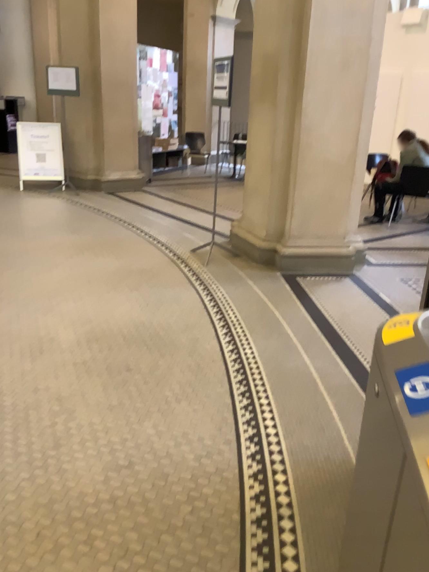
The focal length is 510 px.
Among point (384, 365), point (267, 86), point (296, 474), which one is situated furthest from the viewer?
point (267, 86)

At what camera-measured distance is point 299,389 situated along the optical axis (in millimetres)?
2810

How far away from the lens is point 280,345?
330 cm

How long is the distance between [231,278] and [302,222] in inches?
33.5

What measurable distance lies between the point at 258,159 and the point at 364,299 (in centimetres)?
170

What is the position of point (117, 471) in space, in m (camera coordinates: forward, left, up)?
(2.15, 0.40, -0.77)

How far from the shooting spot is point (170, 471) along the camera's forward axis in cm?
216

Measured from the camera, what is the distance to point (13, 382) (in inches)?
109

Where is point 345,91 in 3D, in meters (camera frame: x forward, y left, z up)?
(4.31, -1.11, 1.65)

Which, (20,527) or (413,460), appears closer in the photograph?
(413,460)

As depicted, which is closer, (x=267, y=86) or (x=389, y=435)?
(x=389, y=435)

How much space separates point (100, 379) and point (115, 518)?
1.01 metres

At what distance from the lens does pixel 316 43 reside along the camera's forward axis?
13.7 feet

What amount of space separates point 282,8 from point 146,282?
8.50ft

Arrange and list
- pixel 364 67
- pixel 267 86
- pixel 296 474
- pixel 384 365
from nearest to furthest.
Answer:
pixel 384 365, pixel 296 474, pixel 364 67, pixel 267 86

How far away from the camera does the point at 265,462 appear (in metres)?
2.23

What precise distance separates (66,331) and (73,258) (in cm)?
154

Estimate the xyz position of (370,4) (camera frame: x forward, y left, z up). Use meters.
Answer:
(4.07, -1.25, 2.26)

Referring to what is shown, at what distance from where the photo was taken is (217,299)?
3.99m

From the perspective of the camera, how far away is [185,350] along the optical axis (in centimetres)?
319

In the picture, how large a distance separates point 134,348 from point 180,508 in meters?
1.35

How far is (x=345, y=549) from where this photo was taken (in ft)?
4.27

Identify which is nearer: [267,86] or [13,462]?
[13,462]
